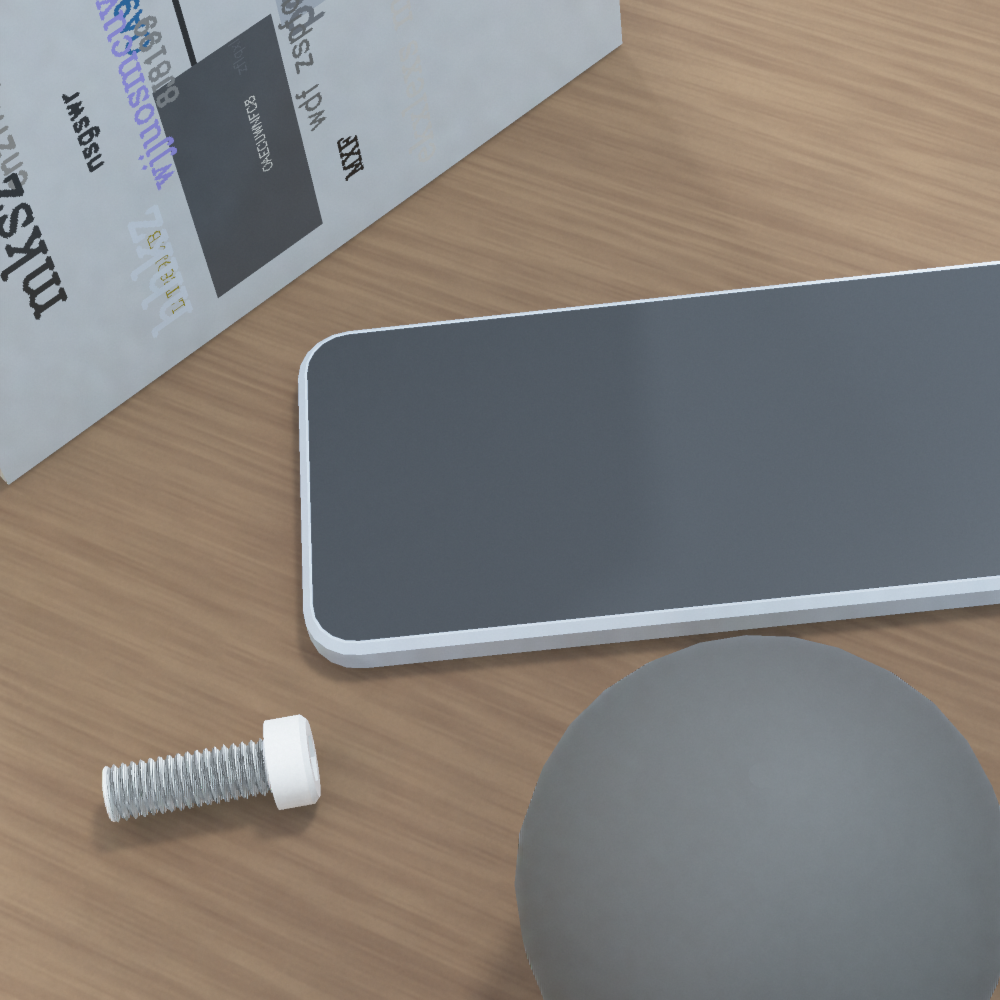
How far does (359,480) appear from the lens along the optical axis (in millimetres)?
431

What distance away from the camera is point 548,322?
17.57 inches

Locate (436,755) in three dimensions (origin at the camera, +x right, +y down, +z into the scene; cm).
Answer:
(-1.1, 4.5, 40.9)

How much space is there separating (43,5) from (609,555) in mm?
136

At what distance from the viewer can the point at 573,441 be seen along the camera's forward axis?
16.97 inches

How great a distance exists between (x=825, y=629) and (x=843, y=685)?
0.082 metres

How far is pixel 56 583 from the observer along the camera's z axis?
43.5 cm

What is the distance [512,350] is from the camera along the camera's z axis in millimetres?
444

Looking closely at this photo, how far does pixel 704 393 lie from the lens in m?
0.434

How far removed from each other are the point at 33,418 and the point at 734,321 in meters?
0.133

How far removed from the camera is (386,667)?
1.374ft

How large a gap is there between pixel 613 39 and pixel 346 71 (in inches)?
3.00

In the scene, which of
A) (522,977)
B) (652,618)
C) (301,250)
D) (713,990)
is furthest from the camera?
(301,250)

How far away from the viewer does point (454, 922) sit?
392 mm

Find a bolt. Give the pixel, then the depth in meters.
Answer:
(220, 774), 0.399 meters

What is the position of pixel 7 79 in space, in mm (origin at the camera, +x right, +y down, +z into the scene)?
(-80, -68, 380)

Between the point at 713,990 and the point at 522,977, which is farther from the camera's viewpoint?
the point at 522,977
